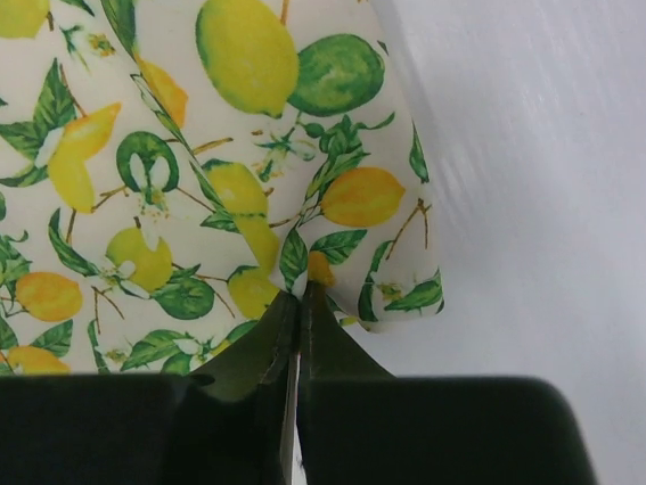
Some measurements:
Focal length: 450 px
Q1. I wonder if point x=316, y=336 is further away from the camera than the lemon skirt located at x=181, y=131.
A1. no

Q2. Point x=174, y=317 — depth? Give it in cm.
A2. Roughly 16.5 cm.

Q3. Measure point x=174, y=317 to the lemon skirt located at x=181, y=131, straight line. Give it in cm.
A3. About 6.8 cm.

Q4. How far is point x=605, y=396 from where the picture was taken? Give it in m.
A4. Point x=605, y=396 sits about 0.172 m away.

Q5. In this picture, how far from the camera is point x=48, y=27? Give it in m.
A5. Its depth is about 0.130 m.

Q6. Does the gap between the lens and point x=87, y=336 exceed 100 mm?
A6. yes

